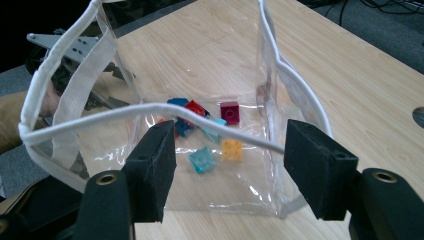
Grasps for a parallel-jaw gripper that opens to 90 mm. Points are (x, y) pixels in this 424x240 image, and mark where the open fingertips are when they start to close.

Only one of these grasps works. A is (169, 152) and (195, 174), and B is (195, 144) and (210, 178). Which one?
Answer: B

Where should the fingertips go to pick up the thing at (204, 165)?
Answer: [[187, 169], [217, 152]]

